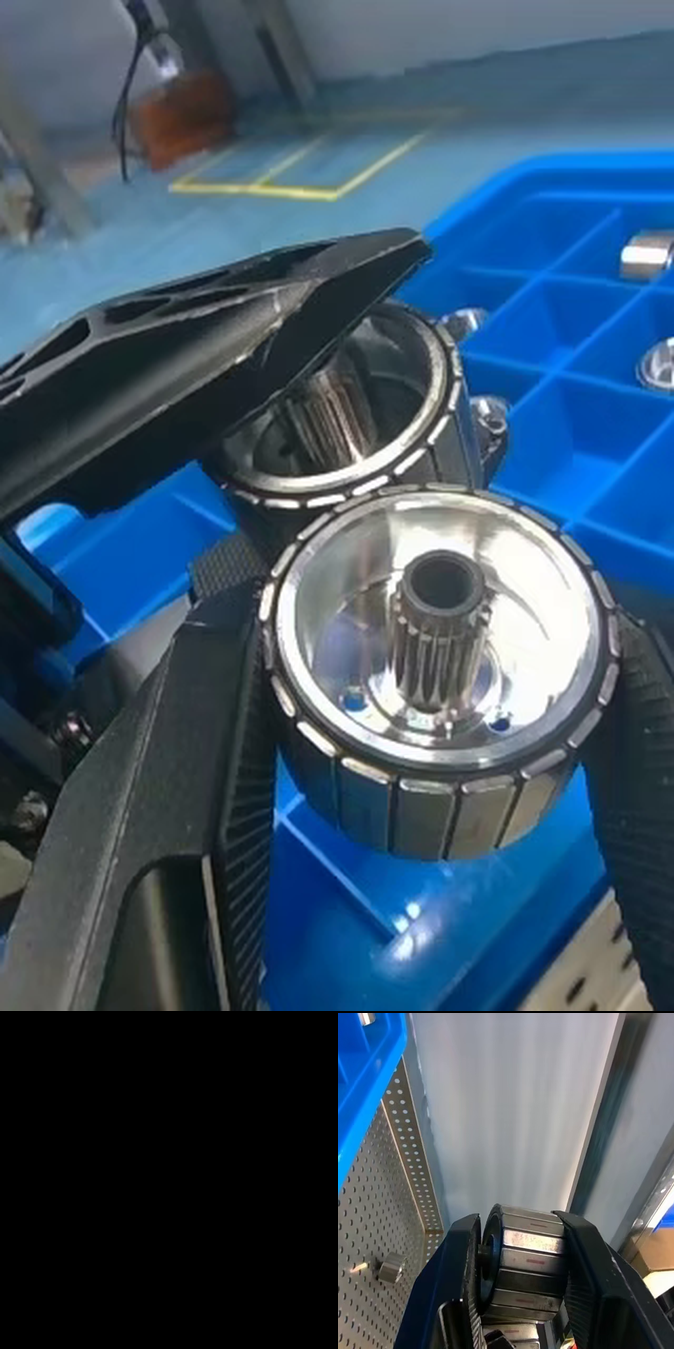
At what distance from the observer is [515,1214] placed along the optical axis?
0.295 ft

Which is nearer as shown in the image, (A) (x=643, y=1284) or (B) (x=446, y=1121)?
(A) (x=643, y=1284)

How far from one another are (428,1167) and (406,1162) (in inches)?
1.73

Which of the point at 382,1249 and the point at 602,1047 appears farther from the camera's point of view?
the point at 602,1047

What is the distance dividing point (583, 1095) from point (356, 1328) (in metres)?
0.58

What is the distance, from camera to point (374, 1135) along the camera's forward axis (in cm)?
39.9

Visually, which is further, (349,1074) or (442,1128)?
(442,1128)

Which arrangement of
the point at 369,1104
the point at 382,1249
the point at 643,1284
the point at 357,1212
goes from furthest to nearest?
the point at 382,1249, the point at 357,1212, the point at 369,1104, the point at 643,1284

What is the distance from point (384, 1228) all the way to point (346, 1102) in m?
0.33

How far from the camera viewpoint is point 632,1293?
0.211ft

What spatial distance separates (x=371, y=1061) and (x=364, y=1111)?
2.03 inches

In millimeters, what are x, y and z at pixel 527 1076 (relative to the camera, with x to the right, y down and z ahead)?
(42, -208, 550)

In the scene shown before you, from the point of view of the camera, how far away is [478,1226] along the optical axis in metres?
0.09

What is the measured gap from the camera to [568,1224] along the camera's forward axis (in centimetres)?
8.6

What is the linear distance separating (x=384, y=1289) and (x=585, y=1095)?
54.2 cm

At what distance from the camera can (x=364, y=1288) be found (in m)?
0.35

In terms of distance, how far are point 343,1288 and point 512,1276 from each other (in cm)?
29.7

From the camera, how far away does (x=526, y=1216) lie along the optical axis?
0.294ft

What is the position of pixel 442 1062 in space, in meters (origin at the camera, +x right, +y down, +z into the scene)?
(-0.120, -0.223, 0.514)

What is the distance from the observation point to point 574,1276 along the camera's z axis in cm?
7.6

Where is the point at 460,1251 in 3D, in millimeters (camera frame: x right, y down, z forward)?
(-12, 19, 72)

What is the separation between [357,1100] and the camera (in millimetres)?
147

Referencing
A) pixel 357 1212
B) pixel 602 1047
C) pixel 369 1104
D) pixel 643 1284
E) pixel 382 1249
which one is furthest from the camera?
pixel 602 1047
